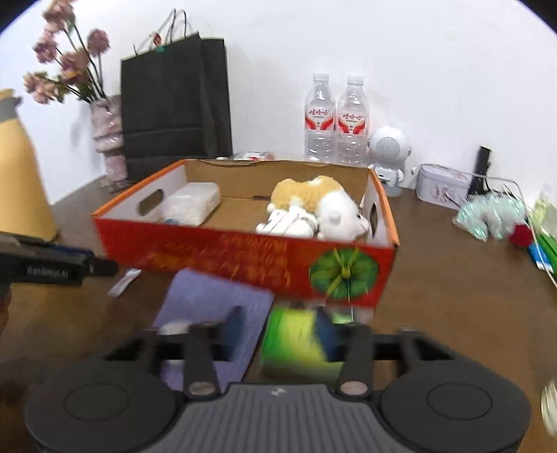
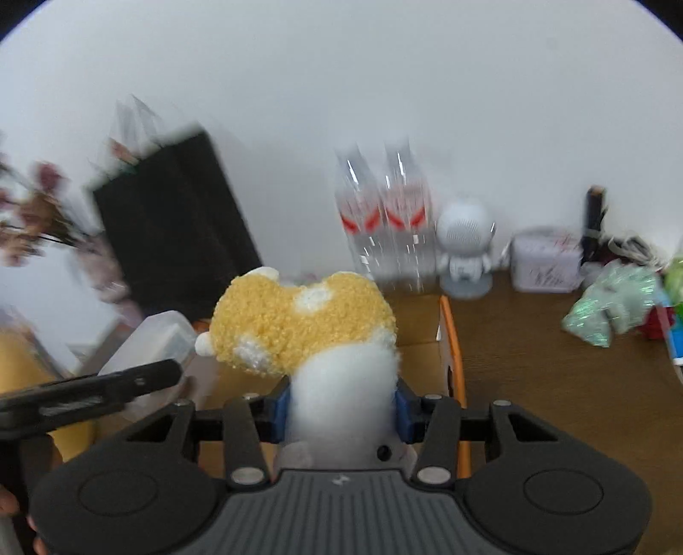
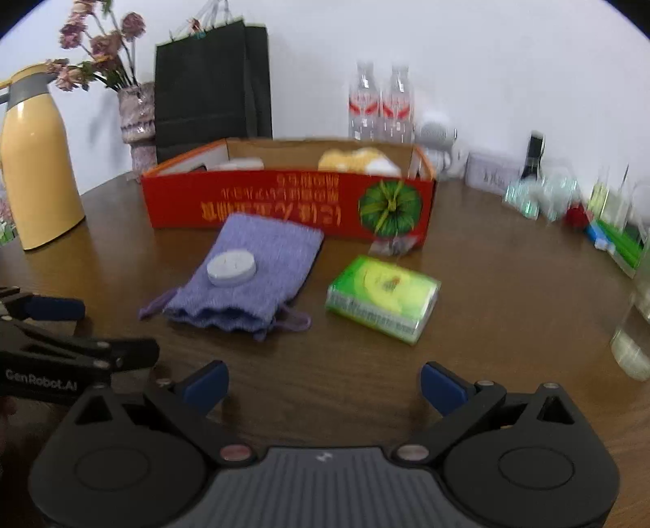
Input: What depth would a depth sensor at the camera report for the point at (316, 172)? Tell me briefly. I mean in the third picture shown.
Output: Depth: 253mm.
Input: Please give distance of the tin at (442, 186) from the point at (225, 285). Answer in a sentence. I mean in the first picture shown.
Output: It comes to 431mm.
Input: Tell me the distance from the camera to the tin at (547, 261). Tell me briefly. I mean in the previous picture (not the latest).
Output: Looks like 367mm.
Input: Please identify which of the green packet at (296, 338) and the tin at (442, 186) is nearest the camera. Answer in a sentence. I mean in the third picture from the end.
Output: The nearer one is the green packet.
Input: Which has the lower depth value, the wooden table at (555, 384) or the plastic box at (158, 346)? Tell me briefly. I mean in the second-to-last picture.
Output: Should be the plastic box.
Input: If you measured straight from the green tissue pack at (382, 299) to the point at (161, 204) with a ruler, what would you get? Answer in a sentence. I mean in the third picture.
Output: I get 275mm.
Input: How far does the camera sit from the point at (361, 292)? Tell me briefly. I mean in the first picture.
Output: Looks like 214mm.
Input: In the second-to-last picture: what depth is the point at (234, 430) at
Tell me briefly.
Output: Roughly 73mm from the viewpoint.
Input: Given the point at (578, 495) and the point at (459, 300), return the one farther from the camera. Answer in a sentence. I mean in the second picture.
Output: I think the point at (459, 300).
